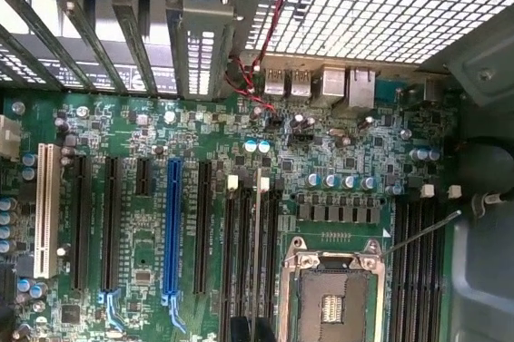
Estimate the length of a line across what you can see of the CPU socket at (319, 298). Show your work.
True size ≈ 7.7 cm
Edges: (280, 297), (383, 301)
Size in pixels = √((383 - 280)² + (301 - 297)²) = 103 px
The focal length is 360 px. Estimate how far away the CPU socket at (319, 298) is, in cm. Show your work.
Distance from the camera = focal length × true size / size in pixels = 360 × 7.7 / 103 = 26.9 cm
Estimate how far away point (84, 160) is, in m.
0.230
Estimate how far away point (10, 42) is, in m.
0.169
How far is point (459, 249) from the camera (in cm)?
26.2
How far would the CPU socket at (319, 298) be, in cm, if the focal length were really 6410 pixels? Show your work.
Distance from the camera = focal length × true size / size in pixels = 6410 × 7.7 / 103 = 479.2 cm
